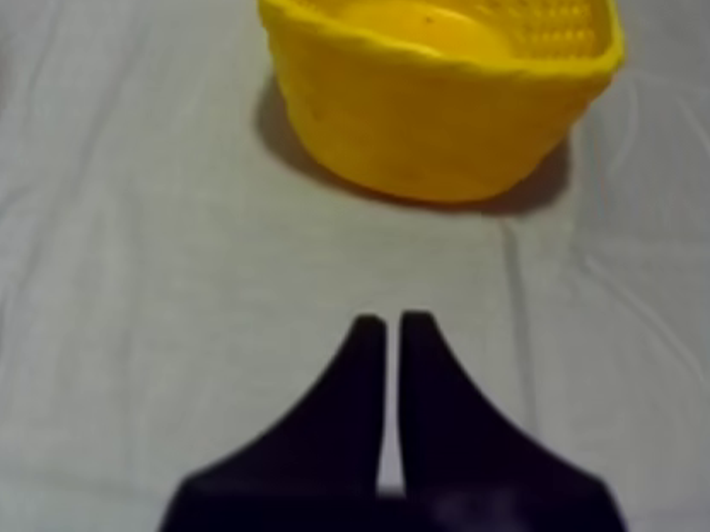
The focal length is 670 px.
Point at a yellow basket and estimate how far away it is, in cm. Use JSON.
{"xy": [437, 5], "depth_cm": 46.5}
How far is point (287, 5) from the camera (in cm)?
26.7
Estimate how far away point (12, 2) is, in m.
0.395
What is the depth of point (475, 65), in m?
0.266
